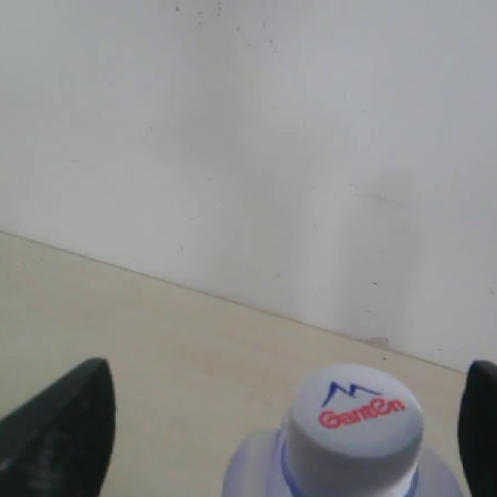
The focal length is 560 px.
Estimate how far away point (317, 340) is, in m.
0.542
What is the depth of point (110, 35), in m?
0.523
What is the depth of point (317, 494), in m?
0.127
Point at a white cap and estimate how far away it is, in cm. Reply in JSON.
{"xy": [354, 419], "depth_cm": 13.2}
